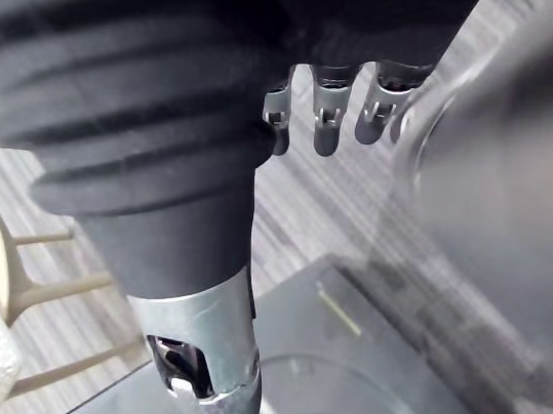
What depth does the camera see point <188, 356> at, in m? 0.070 m
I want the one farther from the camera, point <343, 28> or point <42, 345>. point <42, 345>
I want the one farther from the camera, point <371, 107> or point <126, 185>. point <371, 107>
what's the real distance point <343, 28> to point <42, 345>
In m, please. 1.468 m
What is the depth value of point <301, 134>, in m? 0.681 m
